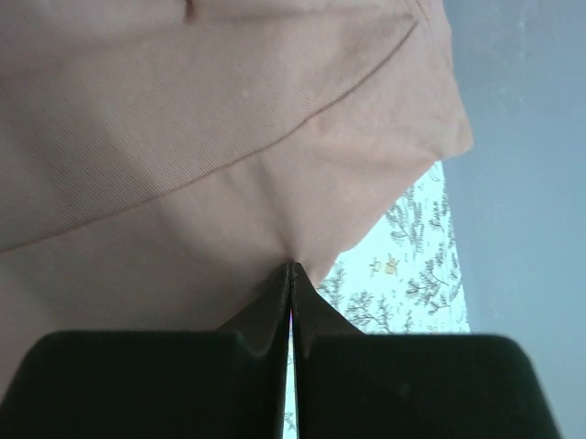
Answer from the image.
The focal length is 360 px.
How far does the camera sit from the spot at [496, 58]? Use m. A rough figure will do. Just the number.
0.19

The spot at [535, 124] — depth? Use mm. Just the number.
198

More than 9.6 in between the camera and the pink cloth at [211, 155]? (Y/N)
N.

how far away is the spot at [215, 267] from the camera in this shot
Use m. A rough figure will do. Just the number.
0.12

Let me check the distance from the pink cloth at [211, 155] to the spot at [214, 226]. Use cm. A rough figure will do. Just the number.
2

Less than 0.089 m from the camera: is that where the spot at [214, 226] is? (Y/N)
N.

